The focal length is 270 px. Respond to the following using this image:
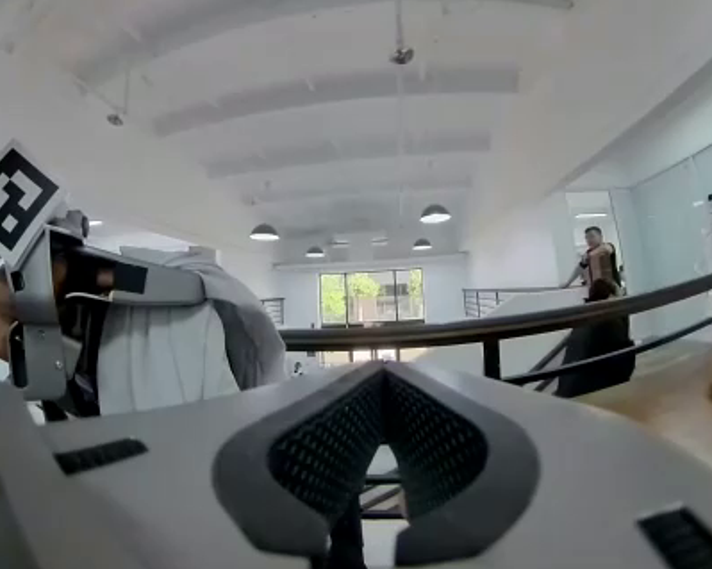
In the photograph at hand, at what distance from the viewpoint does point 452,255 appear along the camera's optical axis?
21.813 feet

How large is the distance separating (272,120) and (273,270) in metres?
4.447

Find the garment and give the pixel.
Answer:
(175, 338)

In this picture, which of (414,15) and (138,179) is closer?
(414,15)

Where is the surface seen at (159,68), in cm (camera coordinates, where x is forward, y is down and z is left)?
(227.1, -246.6, 250.9)

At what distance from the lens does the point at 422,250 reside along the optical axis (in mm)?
6726

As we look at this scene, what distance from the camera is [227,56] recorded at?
2.314 meters

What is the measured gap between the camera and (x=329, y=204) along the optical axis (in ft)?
21.036

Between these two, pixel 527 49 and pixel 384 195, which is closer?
pixel 527 49

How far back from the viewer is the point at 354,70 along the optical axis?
2708 mm

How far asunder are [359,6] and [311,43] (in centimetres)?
83.1

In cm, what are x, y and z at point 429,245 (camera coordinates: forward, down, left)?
(651.1, -95.8, -182.9)

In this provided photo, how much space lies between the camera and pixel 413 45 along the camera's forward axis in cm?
224.0

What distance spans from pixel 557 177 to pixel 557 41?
4.967 feet

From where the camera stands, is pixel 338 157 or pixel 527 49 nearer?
pixel 527 49

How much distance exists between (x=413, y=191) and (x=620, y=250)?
424.1 centimetres

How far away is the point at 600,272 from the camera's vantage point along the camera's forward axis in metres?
2.110

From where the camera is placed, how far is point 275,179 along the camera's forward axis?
5.205 m
